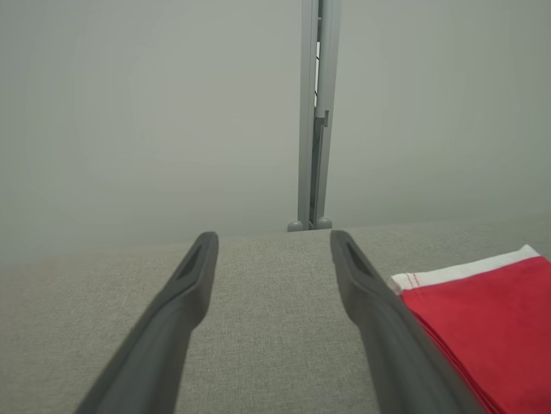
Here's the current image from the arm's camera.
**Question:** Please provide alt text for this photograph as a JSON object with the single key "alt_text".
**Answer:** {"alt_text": "Two dark gripper fingers above a grey surface, with a folded red and white cloth at the right and a metal post against a pale wall."}

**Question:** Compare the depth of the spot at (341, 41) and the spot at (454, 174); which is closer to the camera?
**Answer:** Of the spot at (341, 41) and the spot at (454, 174), the one in front from the camera's view is the spot at (341, 41).

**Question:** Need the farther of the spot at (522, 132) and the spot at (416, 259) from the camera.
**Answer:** Of the pair the spot at (522, 132) and the spot at (416, 259), the one farther out is the spot at (522, 132).

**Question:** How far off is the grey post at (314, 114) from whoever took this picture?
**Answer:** From where the picture was taken, the grey post at (314, 114) is about 62.8 cm away.

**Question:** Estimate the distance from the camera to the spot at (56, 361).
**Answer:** The depth of the spot at (56, 361) is 21.4 cm.

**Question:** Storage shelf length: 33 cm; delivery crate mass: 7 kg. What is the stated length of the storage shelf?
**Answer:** 33 cm

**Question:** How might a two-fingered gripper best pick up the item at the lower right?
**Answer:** Pinch a folded edge gently and lift.

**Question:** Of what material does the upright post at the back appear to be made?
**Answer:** Metal, possibly aluminium.

